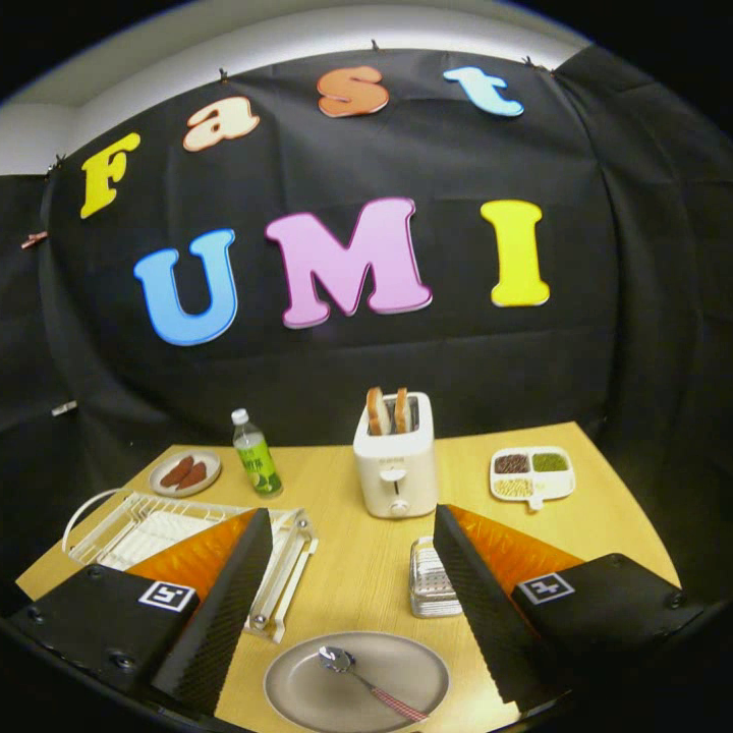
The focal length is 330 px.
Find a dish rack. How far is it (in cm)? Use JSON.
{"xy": [148, 522], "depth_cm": 54.0}
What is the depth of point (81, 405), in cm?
89.1
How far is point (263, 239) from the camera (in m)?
0.692
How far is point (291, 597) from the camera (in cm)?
38.2
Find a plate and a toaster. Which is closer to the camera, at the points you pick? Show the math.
Plate: pixel (207, 456), depth ~ 78.6 cm
Toaster: pixel (392, 456), depth ~ 46.8 cm
Depths: 46.8 < 78.6
Closer: toaster
